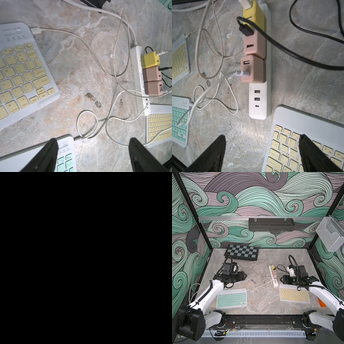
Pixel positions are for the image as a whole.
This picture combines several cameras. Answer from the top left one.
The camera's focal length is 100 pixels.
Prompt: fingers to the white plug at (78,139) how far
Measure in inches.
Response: 5.8

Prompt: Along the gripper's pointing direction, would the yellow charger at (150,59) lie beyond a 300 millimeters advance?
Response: no

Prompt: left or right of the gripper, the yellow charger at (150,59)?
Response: right

